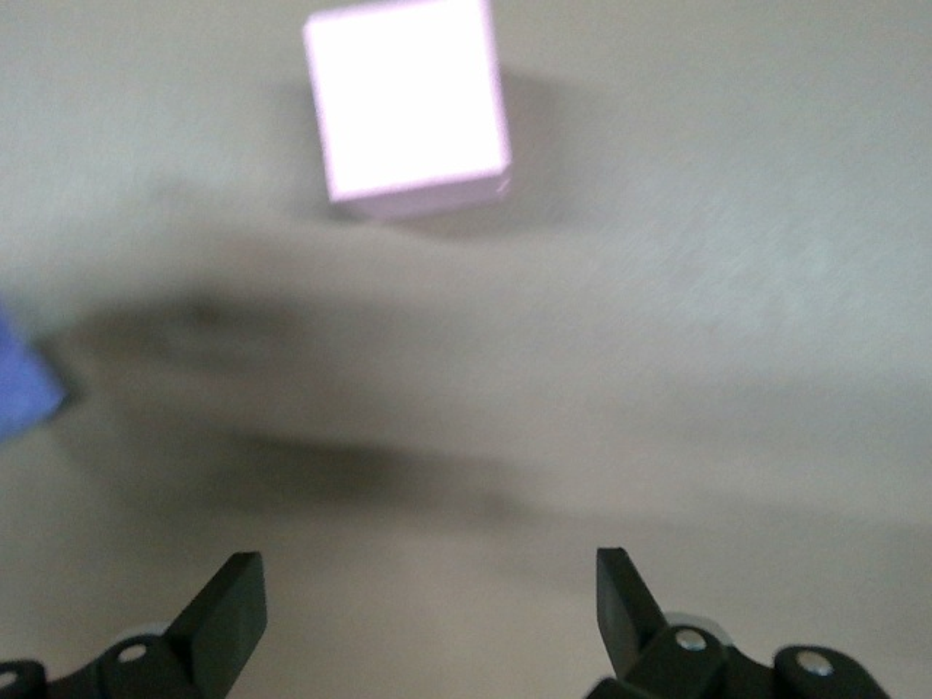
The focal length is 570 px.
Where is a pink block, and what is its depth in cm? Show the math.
Location: (405, 80)
Edges: (320, 120), (499, 93)
Apparent size = √((499 - 320)² + (120 - 93)²) = 181 px
Actual size ≈ 6.1 cm
Depth = focal length × actual size / apparent size = 570 × 6.1 / 181 = 19.2 cm
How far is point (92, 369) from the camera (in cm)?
26.4
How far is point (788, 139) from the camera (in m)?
0.237
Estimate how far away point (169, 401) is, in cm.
26.4
